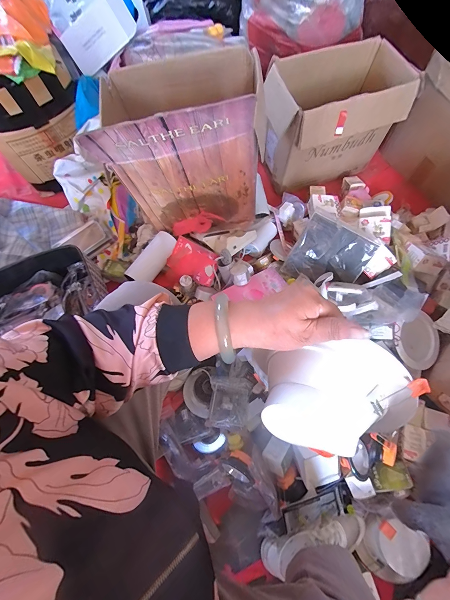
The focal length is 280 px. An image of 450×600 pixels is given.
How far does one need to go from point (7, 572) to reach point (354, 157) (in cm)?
117.0

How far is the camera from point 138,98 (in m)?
0.656

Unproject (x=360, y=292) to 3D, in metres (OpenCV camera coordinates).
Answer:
(0.338, -0.018, 0.705)

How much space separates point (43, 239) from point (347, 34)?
4.144 ft

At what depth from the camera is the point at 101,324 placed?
309mm

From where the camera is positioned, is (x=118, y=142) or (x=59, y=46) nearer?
(x=118, y=142)

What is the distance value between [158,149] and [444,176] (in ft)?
3.055

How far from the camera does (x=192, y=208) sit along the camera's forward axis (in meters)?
0.750

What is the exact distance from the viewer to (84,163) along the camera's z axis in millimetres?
926

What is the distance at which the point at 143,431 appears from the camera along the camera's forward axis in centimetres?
40.4

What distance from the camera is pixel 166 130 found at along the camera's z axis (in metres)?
0.481

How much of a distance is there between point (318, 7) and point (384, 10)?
0.452m

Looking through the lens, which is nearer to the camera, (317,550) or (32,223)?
(317,550)

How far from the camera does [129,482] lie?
25.6cm

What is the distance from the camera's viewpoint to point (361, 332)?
248mm

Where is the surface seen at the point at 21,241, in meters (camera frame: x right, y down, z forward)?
(-0.655, -0.187, 0.905)

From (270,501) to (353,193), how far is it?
914mm

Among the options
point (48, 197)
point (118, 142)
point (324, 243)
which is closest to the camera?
point (118, 142)

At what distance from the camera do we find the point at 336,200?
857mm

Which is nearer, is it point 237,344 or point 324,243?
point 237,344

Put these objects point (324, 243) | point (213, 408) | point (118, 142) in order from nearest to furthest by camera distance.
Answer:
point (118, 142) < point (213, 408) < point (324, 243)

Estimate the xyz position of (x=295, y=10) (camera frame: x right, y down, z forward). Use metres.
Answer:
(0.225, -0.917, 0.891)

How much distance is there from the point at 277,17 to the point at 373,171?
0.605 meters
